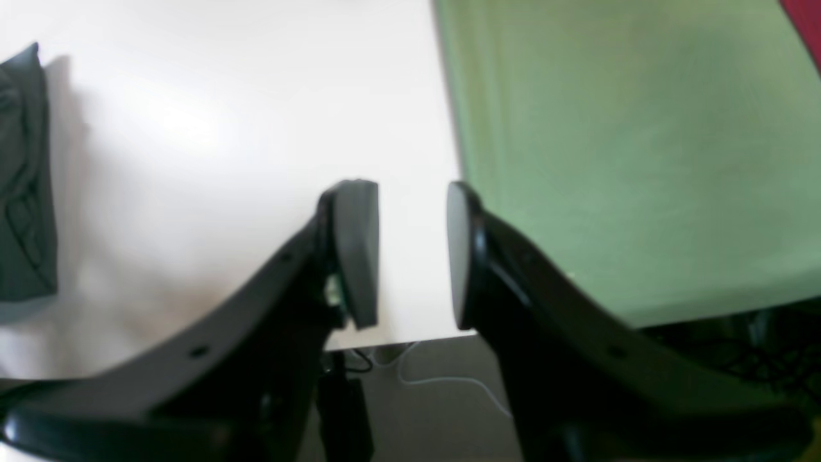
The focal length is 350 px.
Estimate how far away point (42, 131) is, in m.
0.260
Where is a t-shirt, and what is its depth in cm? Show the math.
Position in the image: (23, 179)
Endpoints: (29, 46), (29, 314)
Size in pixels = 314 - 46 = 268 px
Actual size: about 20.7 cm
Distance from the camera = focal length * actual size / size in pixels = 350 * 20.7 / 268 = 27.0 cm
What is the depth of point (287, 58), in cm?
23.5
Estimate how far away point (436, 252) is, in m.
0.209
